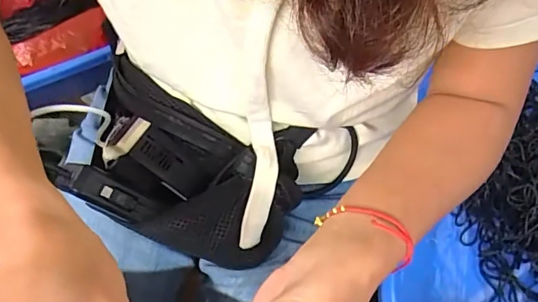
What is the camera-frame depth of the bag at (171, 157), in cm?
37.8
